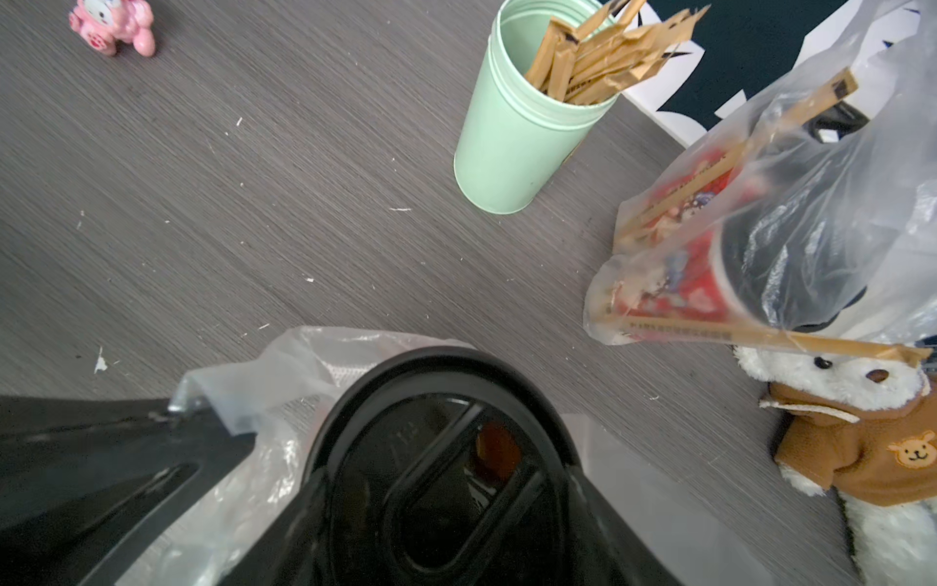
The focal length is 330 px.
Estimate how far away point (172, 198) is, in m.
0.314
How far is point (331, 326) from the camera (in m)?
0.313
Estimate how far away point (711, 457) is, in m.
0.360
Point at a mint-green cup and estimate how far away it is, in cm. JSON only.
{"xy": [522, 131], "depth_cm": 25.6}
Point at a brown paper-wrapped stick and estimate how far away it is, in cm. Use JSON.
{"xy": [558, 29], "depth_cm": 18.3}
